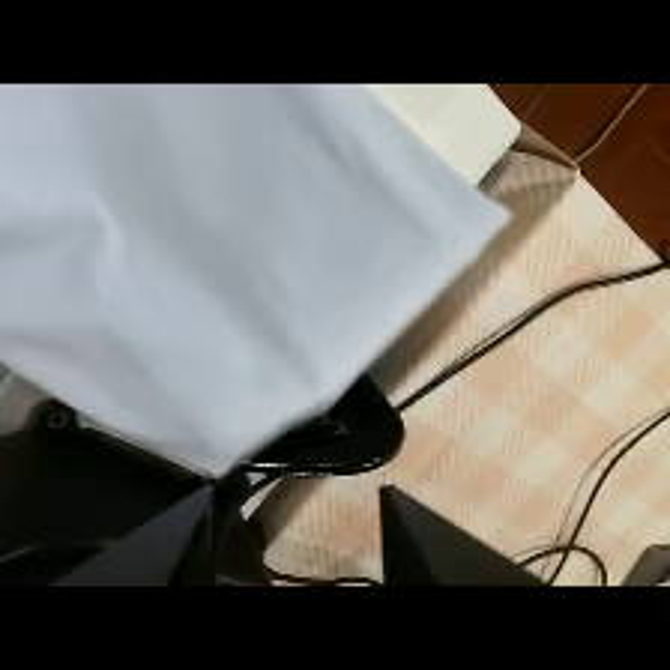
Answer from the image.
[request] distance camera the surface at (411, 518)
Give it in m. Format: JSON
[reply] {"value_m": 0.169}
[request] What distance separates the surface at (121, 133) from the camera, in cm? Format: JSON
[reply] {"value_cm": 30.9}
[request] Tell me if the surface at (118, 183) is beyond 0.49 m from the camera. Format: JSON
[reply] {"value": false}
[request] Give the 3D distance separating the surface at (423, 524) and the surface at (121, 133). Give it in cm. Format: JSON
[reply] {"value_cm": 23.1}
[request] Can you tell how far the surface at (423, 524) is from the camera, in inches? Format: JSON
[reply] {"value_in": 6.5}
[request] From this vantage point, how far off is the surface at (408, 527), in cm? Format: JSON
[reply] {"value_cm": 16.5}
